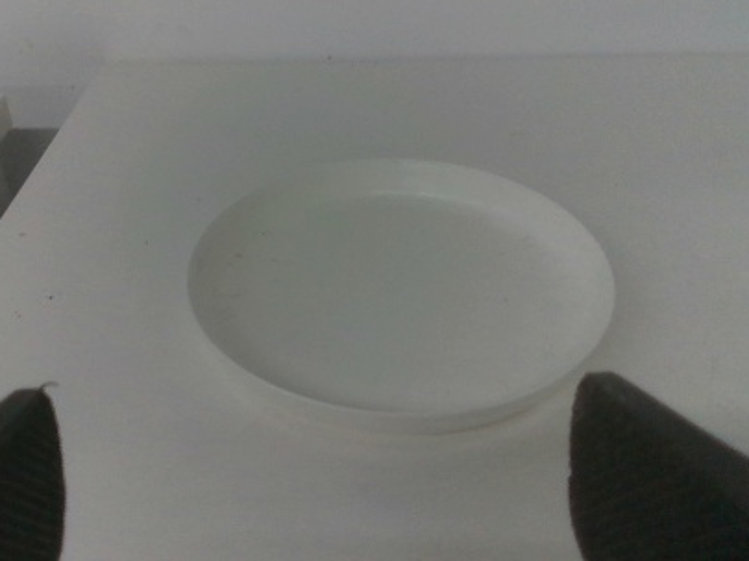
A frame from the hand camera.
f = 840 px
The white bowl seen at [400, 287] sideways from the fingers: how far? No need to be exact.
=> 2 in right
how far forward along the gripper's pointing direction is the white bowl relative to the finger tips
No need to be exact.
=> About 10 in
